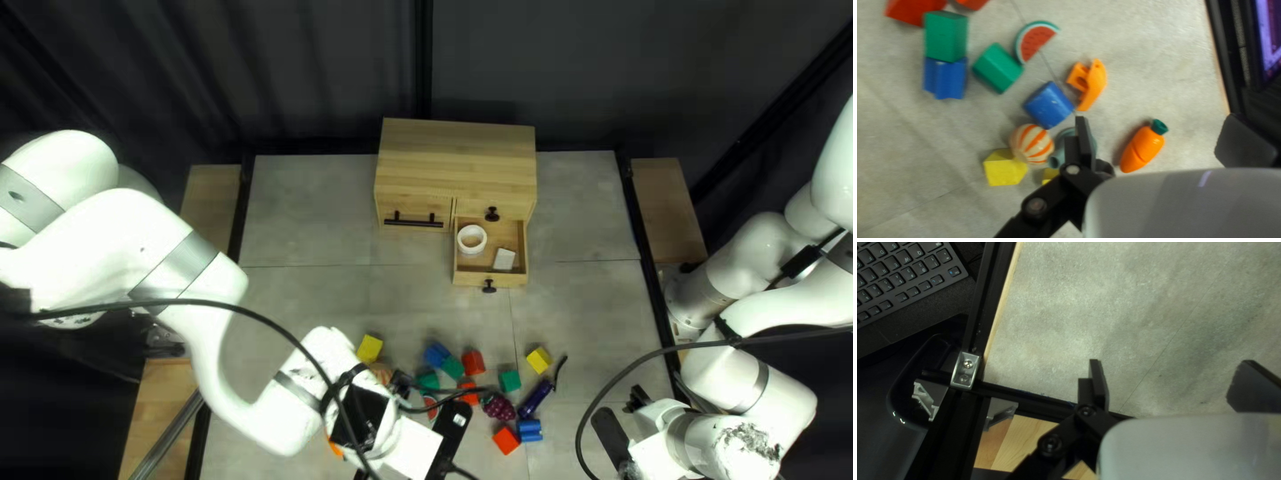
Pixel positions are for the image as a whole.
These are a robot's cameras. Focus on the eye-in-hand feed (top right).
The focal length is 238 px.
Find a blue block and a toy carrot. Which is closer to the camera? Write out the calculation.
Blue block: pixel (1049, 105), depth: about 25.9 cm
Toy carrot: pixel (1141, 149), depth: about 28.5 cm
Comparison: 25.9 < 28.5
Answer: blue block
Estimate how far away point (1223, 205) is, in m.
0.070
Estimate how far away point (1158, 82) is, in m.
0.278
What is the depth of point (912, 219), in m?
0.382
